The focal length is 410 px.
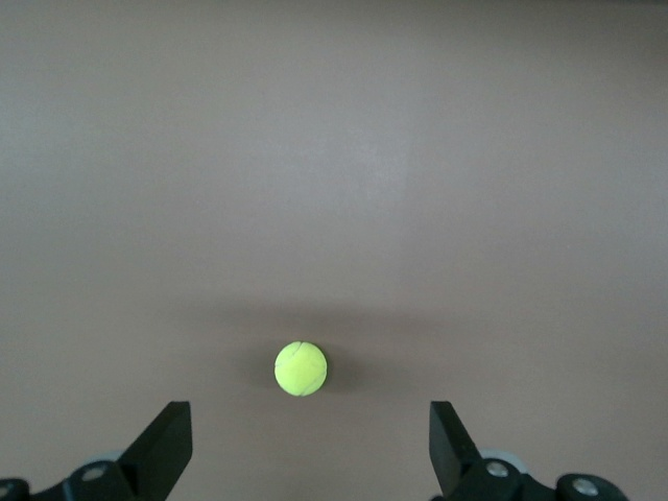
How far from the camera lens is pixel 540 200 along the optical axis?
522 mm

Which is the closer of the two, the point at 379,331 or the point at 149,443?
the point at 149,443

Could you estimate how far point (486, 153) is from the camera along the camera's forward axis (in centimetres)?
51.8

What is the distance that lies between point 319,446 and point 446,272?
0.958 feet

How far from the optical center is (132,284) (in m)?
0.54

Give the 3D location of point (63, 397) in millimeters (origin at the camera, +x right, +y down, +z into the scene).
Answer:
(-376, 195, 550)

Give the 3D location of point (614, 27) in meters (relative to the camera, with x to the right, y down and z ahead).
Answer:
(0.347, -0.285, 0.503)

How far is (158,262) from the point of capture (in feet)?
1.75

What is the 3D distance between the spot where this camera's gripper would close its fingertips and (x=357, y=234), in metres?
0.38

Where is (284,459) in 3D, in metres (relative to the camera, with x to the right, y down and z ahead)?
(-0.073, 0.282, 0.555)

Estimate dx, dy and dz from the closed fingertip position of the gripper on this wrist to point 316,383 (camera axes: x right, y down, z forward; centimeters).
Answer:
(-1.5, 9.7, 33.5)

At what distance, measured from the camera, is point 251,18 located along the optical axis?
1.662ft

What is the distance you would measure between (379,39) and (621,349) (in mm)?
516

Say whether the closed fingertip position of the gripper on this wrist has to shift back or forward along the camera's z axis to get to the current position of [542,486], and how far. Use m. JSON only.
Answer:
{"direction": "back", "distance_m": 0.058}

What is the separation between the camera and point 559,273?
1.737 feet

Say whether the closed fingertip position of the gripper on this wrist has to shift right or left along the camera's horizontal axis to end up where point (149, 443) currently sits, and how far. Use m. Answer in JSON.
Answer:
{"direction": "left", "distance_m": 0.046}

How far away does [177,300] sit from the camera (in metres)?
0.54

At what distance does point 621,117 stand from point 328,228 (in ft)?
1.31

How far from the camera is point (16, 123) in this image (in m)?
0.52

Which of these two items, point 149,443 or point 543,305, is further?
point 543,305

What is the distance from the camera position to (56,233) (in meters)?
0.53

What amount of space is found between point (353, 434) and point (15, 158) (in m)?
0.58

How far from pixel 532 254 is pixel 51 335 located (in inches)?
25.71

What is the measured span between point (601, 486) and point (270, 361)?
1.590 feet
